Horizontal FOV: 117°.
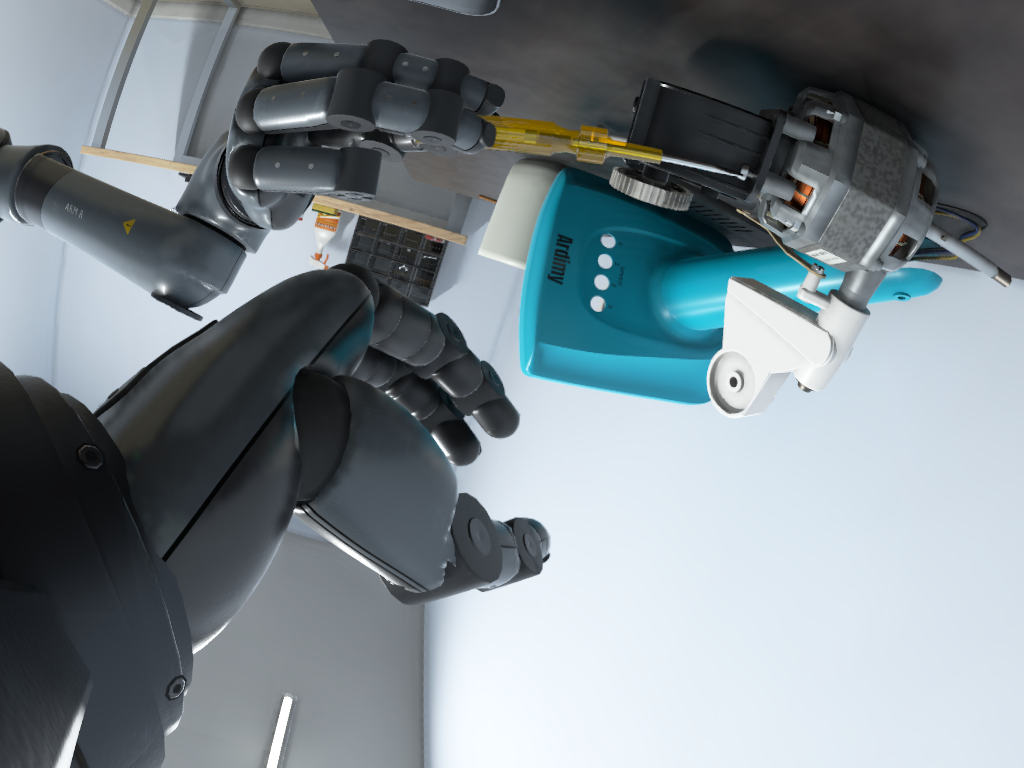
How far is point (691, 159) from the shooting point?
0.17 metres

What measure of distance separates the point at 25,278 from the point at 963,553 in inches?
123.72

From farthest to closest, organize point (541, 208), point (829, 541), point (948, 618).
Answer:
point (541, 208) → point (829, 541) → point (948, 618)

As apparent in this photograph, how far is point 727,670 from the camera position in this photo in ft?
1.39

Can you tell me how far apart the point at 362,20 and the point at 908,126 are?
0.32 meters

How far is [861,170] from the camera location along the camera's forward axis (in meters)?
0.15

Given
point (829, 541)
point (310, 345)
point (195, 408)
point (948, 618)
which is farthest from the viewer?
point (829, 541)

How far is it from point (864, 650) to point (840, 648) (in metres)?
0.03

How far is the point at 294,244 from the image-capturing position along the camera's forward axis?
2111 mm

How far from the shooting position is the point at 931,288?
0.842 feet

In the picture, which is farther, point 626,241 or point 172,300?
point 626,241

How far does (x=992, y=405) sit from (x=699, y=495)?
1.236 feet

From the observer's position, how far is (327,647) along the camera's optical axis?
6.092 ft

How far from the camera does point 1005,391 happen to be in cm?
23.1

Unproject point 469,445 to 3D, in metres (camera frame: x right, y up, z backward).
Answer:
(-0.016, -0.024, -0.193)

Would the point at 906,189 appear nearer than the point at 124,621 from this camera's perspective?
No

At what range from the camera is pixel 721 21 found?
6.23 inches

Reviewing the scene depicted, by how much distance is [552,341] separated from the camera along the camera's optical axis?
0.48 metres

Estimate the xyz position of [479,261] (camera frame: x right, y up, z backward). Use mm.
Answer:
(-149, 560, -2251)

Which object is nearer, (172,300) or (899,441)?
(172,300)

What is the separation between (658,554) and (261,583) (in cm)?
211.7

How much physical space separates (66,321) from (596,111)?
3.04 meters

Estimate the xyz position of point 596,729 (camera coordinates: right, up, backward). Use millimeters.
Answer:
(122, -500, -601)
